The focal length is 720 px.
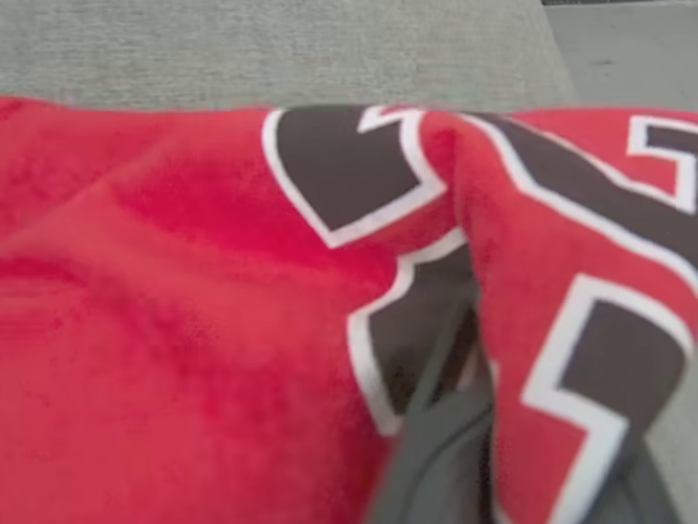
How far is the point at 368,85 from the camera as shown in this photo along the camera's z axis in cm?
24.5

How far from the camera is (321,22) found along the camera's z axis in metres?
0.25

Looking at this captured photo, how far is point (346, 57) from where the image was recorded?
0.25 metres

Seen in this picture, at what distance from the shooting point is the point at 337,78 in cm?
24.4

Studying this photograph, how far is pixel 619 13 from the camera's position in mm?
754

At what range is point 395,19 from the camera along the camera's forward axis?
0.26m

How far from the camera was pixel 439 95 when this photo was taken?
0.25 m

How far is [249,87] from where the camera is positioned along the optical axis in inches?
9.32
